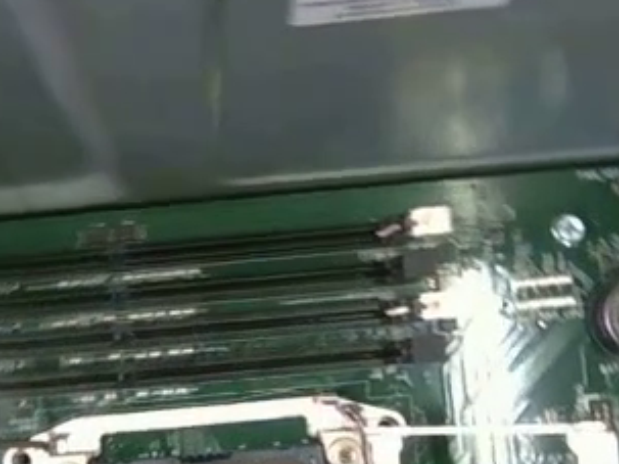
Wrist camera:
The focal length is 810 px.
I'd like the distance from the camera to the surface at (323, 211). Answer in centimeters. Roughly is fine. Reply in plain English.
Somewhere near 21 centimeters.
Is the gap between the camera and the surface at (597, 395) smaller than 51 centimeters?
yes
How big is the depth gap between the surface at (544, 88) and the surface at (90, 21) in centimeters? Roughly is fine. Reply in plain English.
6 centimeters.
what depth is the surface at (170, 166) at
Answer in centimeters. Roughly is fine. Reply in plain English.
18 centimeters, roughly.
